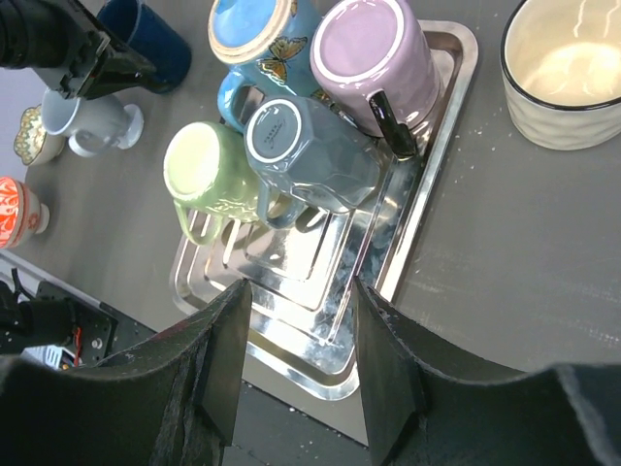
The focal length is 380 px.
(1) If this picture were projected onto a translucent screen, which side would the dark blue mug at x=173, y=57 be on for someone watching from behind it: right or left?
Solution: Right
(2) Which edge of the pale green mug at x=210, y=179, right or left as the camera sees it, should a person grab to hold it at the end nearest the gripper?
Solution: Right
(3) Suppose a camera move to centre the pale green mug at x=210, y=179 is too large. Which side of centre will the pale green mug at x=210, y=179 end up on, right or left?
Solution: Right
